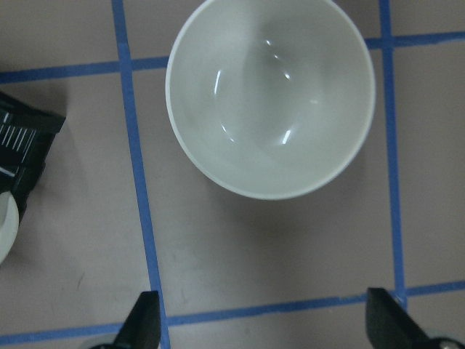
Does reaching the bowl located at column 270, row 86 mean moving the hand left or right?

right

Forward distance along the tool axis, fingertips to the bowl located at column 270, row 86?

6 inches

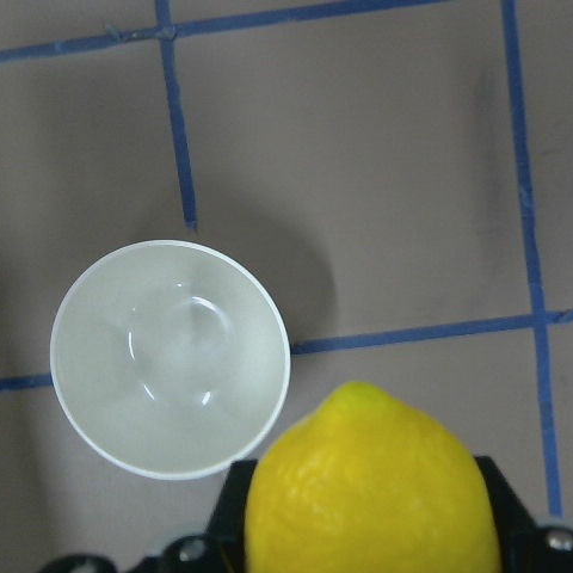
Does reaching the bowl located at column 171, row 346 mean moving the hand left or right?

left

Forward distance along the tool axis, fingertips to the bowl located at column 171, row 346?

10 inches

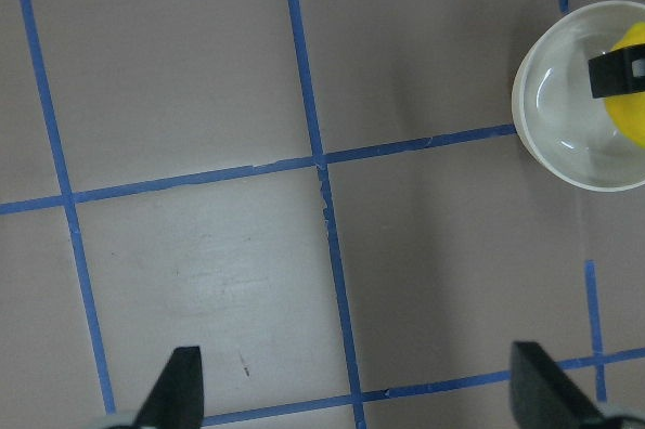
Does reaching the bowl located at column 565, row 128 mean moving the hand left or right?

right

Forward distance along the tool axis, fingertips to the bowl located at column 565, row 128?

12 inches

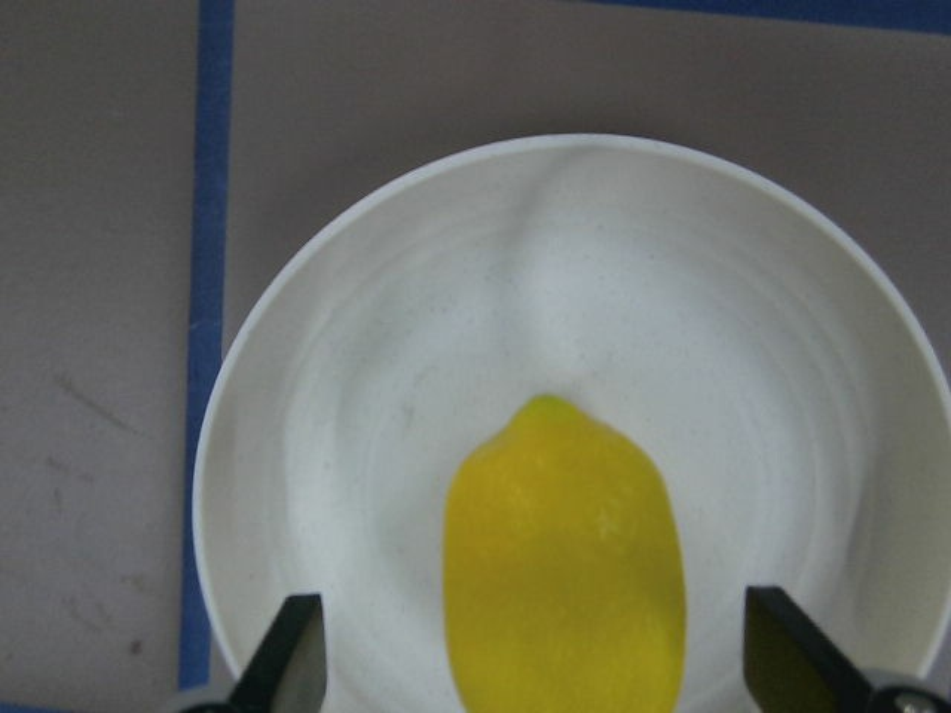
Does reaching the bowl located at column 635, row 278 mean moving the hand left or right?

right

